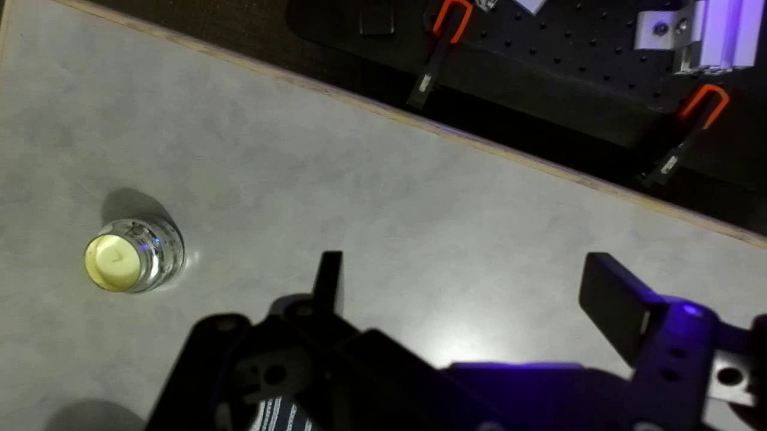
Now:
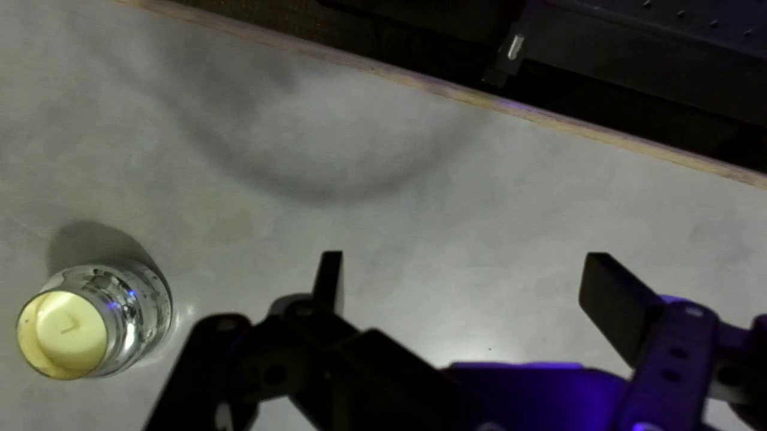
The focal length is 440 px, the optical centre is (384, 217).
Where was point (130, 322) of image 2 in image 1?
[155, 258]
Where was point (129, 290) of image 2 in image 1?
[155, 237]
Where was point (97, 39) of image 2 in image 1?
[137, 61]
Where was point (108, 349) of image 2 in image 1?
[140, 275]
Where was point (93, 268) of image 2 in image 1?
[132, 221]
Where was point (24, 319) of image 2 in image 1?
[88, 252]
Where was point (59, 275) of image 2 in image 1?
[110, 224]
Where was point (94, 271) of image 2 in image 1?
[133, 223]
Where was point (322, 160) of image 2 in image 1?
[289, 154]
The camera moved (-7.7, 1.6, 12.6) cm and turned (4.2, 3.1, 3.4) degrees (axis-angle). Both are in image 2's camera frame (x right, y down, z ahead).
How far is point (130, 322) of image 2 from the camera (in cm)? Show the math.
Match in image 1: (155, 258)
Lens distortion: small
Corrected for the turn = (155, 258) rotated by (-4.2, -3.1, -3.4) degrees = (125, 307)
Shift in y = 307 − 322 = -15 px
Pixels from centre = 307 − 217 = 90 px
Depth = (focal length × move down − pixels from centre × move ahead) ÷ shift = (440 × 1.6 − 90 × 12.6) ÷ (-15) = (704 − 1134) ÷ (-15) = -430 ÷ (-15) = 28.7 cm
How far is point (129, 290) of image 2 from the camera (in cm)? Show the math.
Match in image 1: (155, 237)
Lens distortion: small
Corrected for the turn = (155, 237) rotated by (-4.2, -3.1, -3.4) degrees = (125, 285)
Shift in y = 285 − 290 = -5 px, too small to triangulate
Depth ≈ 28.9 cm
